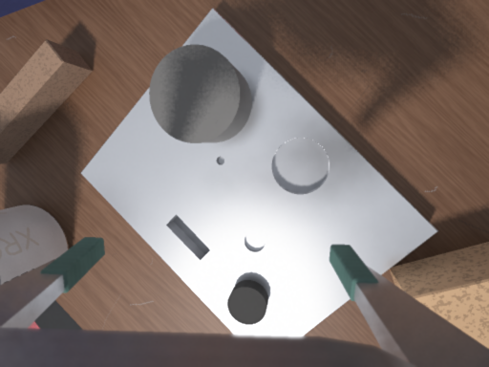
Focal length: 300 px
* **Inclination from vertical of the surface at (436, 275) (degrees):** 0°
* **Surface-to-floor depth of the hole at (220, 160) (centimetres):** 0.5 centimetres
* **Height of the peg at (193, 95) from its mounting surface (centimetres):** 3.4 centimetres
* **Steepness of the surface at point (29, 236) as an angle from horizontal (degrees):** 90°
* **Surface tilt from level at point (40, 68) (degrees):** 0°
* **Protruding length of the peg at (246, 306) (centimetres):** 1.0 centimetres
